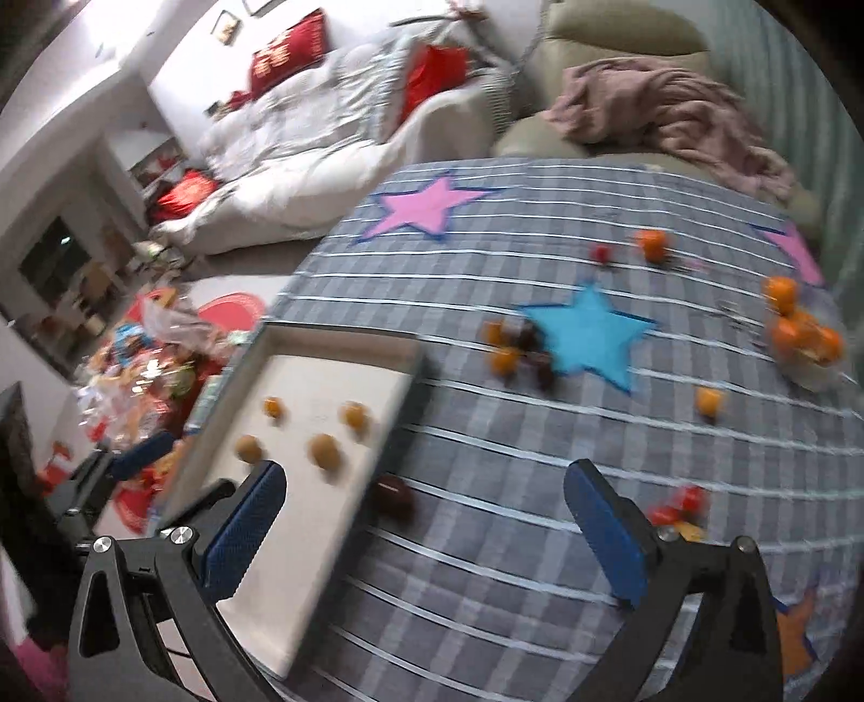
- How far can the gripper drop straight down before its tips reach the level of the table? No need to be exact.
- The drop is 10 centimeters.
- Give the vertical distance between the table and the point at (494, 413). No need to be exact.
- It's 0 centimeters up.
